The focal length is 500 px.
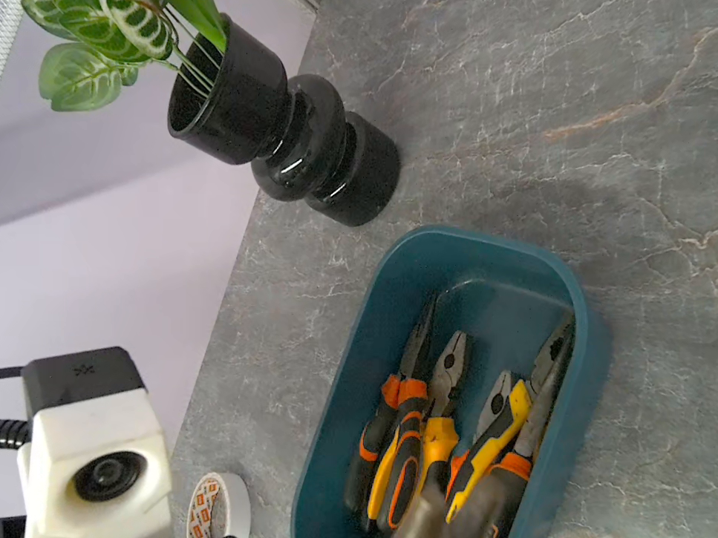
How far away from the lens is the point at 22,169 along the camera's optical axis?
0.565 m

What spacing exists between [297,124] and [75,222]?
344 millimetres

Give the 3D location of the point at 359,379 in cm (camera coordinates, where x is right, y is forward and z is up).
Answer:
(0.1, 35.6, -7.5)

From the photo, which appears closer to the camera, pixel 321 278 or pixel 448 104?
pixel 448 104

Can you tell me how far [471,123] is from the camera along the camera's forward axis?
0.423m

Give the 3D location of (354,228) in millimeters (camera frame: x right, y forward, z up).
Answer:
(-3, 497, 35)

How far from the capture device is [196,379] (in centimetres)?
64.7

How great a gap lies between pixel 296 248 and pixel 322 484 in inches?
10.75

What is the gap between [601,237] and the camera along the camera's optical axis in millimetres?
312

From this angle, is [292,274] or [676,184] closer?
[676,184]

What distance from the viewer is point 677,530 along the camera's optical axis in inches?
9.31

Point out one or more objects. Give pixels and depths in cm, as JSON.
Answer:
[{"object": "storage box", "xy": [589, 366], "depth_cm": 24.6}]

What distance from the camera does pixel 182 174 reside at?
653 mm

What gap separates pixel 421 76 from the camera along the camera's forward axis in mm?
487

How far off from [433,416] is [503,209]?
5.96 inches

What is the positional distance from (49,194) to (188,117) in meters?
0.278

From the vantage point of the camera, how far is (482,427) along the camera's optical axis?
0.313m

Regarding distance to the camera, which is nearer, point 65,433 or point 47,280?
point 65,433
